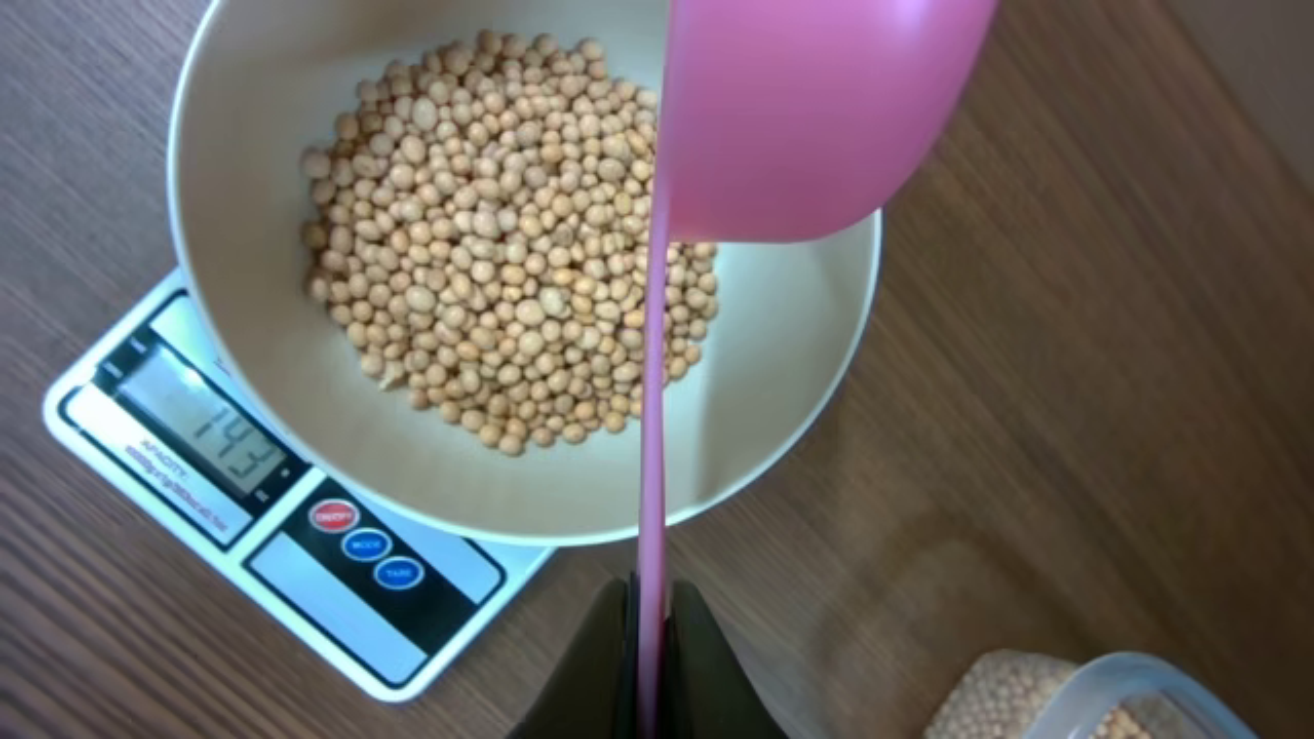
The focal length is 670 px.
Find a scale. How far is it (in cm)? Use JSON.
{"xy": [384, 588], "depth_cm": 22.2}
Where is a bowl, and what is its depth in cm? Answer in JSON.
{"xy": [280, 58], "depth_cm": 16.0}
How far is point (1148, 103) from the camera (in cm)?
34.1
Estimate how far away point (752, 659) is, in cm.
27.3
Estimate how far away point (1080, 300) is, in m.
0.324
